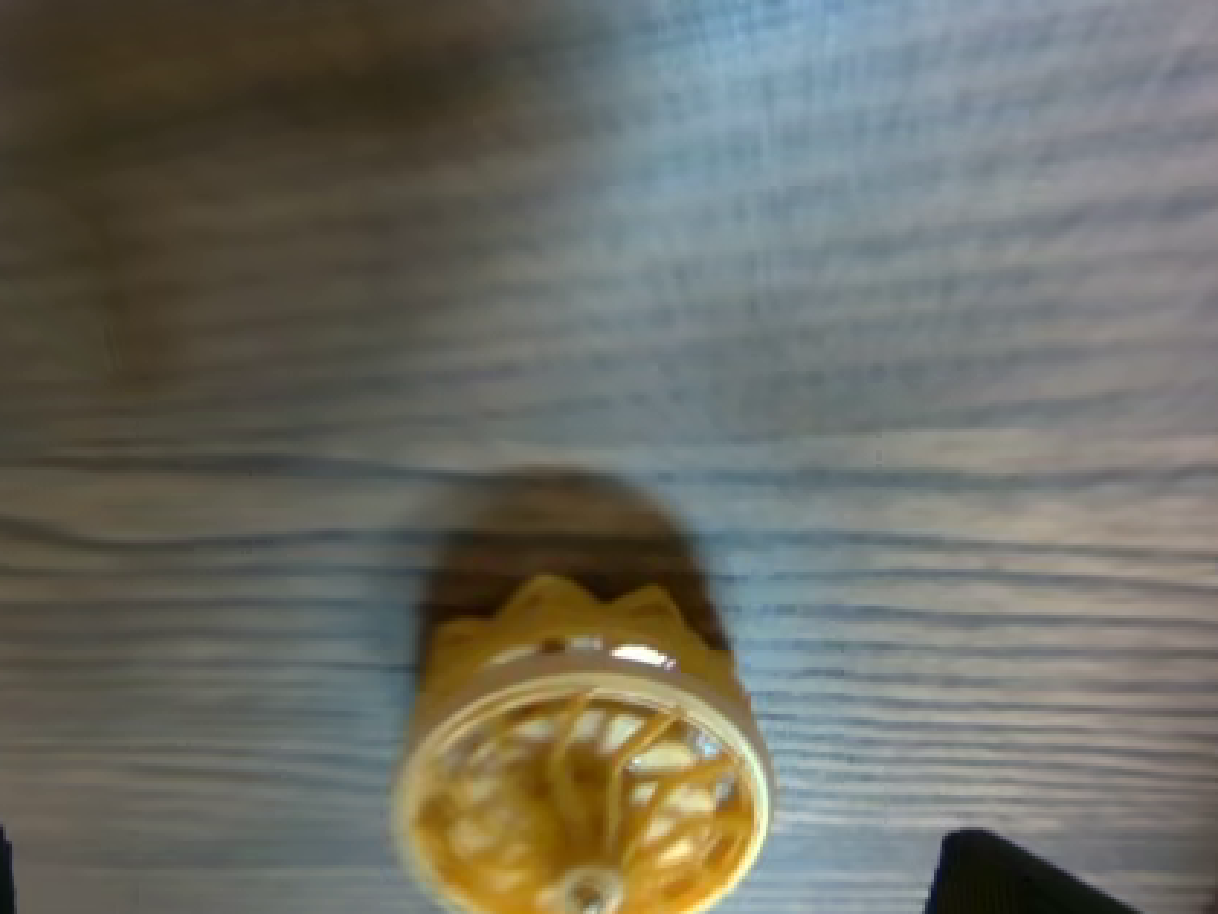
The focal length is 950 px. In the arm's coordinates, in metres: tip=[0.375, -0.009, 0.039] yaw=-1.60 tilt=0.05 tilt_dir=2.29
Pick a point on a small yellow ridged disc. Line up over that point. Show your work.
Small yellow ridged disc: at (584, 787)
Spot straight below the gripper: (476, 694)
Error right in the picture ≈ 0.014 m
Error up in the picture ≈ -0.013 m
Picture right, in the arm's axes = (cos(yaw), sin(yaw)) = (cos(-1.60), sin(-1.60)) = (-0.029, -1.000)
Picture up, in the arm's axes = (-sin(yaw), cos(yaw)) = (1.000, -0.029)
Move = error right × picture right + error up × picture up = 0.014 × (-0.029, -1.000) + (-0.013) × (1.000, -0.029) = (-0.013, -0.014) m
Target = tip + move = (0.375, -0.009) + (-0.013, -0.014) = (0.362, -0.023) m
Distance to move = √((-0.013)² + (-0.014)²) = 0.019 m
Lined up to begin with (within 0.02 m)? 0.019 < 0.02, so yes
